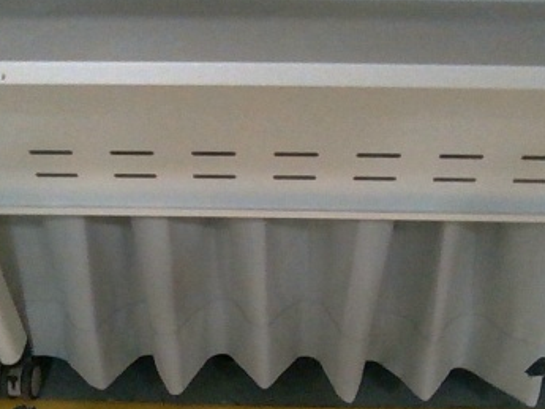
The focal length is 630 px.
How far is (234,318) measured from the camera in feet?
2.730

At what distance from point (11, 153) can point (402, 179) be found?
1.413ft

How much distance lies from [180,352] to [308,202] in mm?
269

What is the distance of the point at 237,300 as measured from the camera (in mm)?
831

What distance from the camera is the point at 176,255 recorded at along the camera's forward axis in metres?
0.790

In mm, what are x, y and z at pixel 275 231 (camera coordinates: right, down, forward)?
(3, 34, 780)

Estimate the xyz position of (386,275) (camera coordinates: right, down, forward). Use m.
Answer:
(0.147, 0.093, 0.826)

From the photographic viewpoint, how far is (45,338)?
33.05 inches

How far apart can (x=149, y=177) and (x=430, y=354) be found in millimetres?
417

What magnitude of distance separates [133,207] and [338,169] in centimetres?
23.9

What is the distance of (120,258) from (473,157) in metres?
0.436

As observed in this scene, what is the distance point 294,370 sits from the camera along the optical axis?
3.004ft

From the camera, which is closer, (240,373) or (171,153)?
(171,153)

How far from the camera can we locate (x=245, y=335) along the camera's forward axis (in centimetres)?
81.5

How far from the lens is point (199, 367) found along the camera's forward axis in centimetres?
85.6

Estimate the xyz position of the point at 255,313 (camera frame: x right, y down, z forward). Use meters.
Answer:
(-0.023, 0.143, 0.816)

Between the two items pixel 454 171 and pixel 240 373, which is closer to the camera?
pixel 454 171

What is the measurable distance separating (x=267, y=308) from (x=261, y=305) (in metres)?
0.010

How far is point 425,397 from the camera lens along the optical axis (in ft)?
2.725

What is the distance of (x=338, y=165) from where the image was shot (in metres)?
0.717
